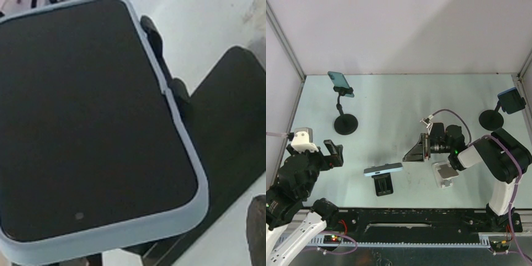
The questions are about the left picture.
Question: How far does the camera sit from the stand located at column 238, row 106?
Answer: I'd estimate 26.4 centimeters.

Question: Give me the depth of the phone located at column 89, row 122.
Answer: I'd say 20.7 centimeters.

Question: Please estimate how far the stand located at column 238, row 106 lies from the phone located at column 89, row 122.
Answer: That's roughly 9.0 centimeters.

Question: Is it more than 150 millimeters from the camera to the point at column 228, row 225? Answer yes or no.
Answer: yes

